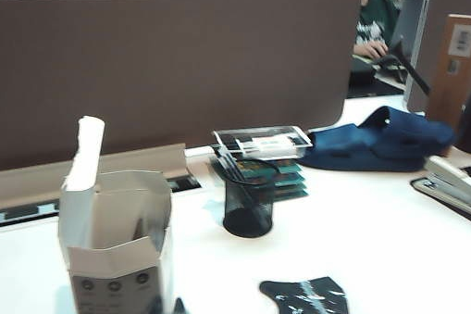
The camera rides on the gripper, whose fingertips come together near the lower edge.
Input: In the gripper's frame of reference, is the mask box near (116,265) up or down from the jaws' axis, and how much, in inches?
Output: 6.7 down
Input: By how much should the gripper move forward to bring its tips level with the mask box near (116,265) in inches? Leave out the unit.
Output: 7.3
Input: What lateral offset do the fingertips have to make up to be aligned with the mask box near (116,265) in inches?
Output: 2.6 to the left
